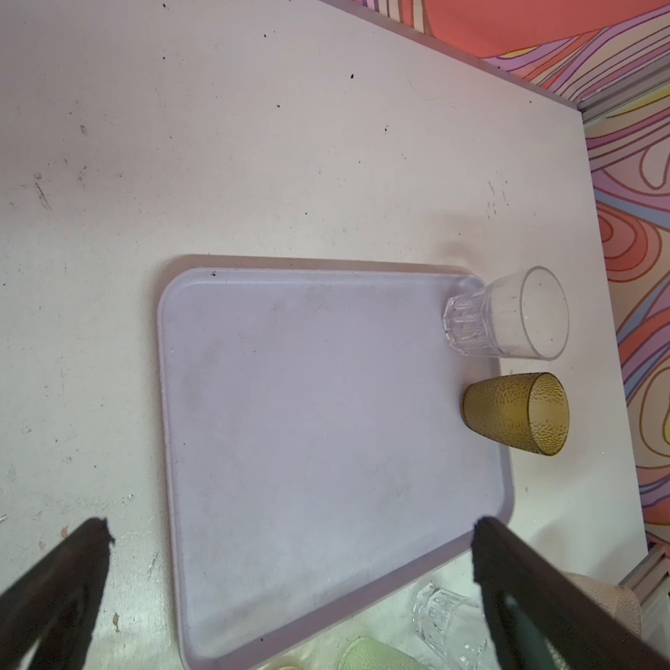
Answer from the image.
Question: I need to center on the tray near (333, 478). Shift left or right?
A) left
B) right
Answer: B

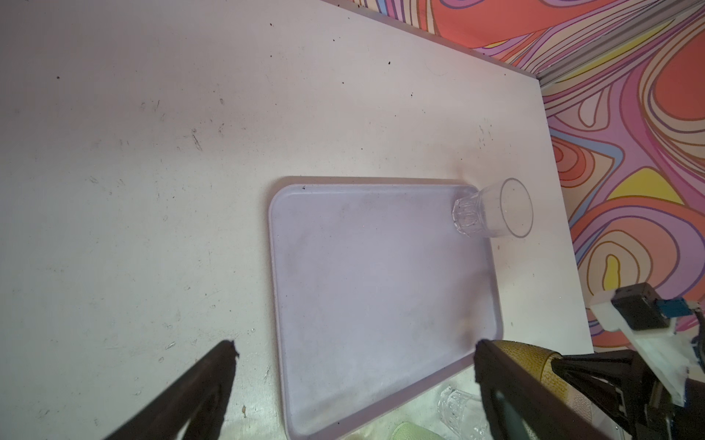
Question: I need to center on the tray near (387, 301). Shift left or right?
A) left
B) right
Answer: B

